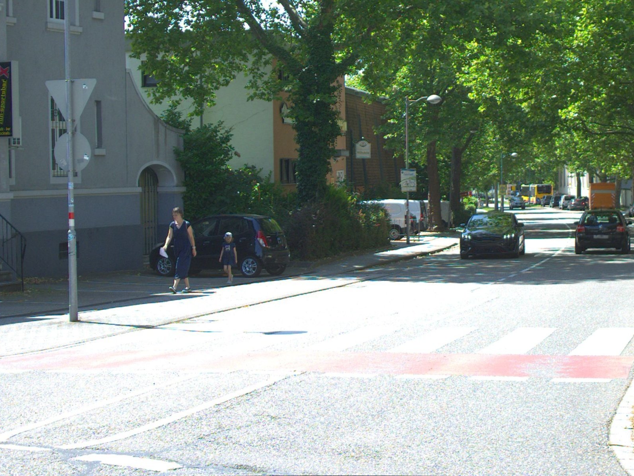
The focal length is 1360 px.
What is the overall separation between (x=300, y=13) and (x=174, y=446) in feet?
116

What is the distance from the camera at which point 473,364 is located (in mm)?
13439

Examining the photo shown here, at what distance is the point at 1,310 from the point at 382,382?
12550 millimetres

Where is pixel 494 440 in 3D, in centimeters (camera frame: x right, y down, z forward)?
(117, 133, 895)

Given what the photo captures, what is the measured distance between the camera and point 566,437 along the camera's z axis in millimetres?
9069

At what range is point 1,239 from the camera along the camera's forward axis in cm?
2850

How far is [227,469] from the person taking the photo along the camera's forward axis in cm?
827

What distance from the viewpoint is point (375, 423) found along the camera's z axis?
32.1 ft

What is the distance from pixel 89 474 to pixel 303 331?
9.74m

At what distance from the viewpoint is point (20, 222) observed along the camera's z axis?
1144 inches

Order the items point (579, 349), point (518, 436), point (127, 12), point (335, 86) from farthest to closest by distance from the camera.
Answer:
1. point (335, 86)
2. point (127, 12)
3. point (579, 349)
4. point (518, 436)

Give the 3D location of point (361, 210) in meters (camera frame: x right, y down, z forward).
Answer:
(1.43, -0.89, 43.57)

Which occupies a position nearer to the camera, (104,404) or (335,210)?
(104,404)

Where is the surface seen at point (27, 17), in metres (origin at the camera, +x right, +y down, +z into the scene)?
(-6.71, -5.08, 31.56)

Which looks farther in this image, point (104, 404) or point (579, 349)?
point (579, 349)

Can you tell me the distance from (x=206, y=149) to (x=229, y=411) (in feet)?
90.2

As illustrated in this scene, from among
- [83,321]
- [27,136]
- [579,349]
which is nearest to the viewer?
[579,349]

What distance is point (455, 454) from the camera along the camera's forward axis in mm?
8497

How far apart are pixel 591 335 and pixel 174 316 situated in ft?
23.1

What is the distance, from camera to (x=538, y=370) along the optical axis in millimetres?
12754

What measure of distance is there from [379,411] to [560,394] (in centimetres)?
170

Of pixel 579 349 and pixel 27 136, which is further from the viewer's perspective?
pixel 27 136

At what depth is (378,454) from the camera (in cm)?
856
